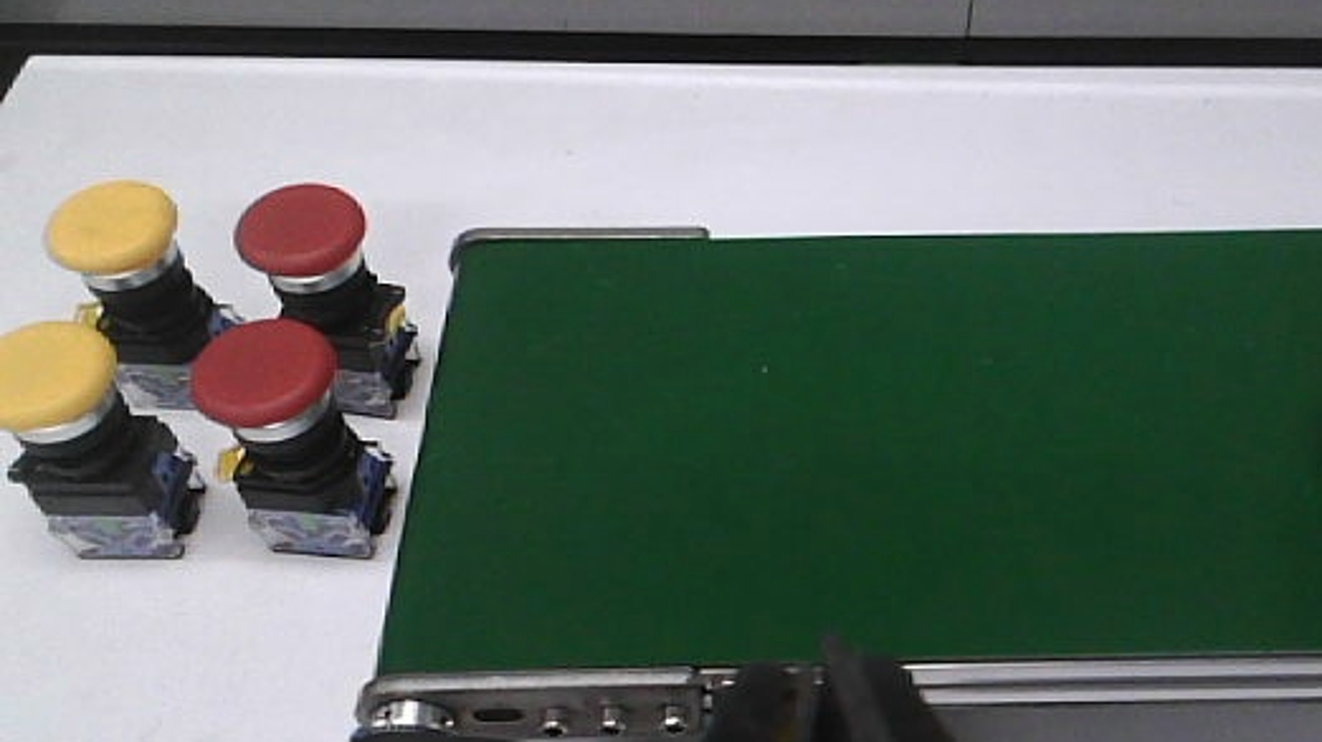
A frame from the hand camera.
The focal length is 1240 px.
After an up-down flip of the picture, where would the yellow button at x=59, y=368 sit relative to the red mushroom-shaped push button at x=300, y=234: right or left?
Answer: left
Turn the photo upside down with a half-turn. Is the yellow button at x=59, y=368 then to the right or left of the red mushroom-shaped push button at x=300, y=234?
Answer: right
